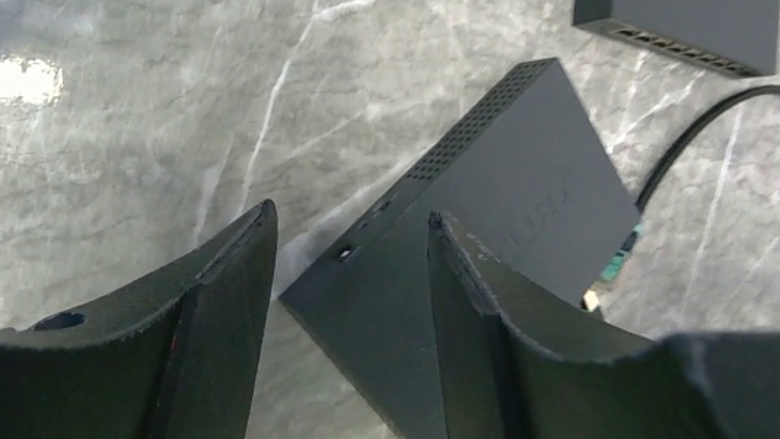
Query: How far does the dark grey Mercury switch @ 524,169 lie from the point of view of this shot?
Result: 24.7 centimetres
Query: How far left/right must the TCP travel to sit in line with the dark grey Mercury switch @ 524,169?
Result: 7.0 centimetres right
